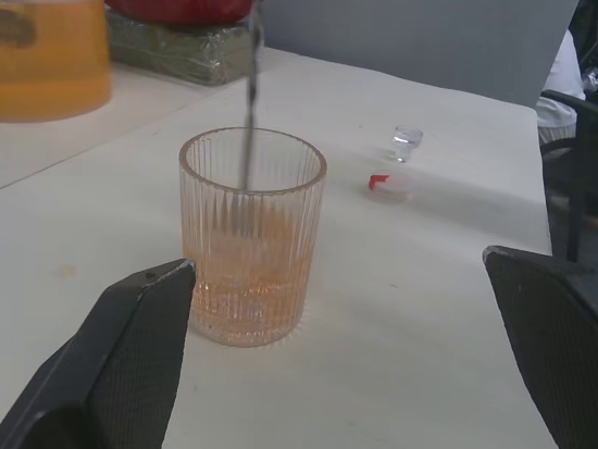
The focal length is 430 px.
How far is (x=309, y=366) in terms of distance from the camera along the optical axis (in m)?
0.221

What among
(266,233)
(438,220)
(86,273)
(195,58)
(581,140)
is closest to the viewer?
(266,233)

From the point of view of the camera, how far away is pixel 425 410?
20.5cm

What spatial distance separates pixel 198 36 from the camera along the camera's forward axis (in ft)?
1.684

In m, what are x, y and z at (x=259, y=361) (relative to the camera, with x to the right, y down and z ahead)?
(-0.021, 0.070, 0.221)

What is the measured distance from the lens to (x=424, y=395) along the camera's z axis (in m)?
0.212

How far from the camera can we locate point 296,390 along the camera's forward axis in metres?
0.209

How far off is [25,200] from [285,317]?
0.736 feet

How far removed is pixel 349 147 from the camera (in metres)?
0.453

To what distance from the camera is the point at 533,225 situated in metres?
0.363

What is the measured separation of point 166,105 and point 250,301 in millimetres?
364

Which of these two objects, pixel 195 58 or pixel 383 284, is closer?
pixel 383 284

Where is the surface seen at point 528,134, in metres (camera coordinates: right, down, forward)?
(0.298, -0.117, 0.552)

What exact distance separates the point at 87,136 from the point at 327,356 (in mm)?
324

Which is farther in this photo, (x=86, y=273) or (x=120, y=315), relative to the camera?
(x=86, y=273)

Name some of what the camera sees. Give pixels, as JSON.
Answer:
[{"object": "ribbed glass", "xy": [252, 240]}, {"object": "long spoon", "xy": [250, 86]}]

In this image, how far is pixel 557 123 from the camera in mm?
1162

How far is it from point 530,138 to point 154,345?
574mm
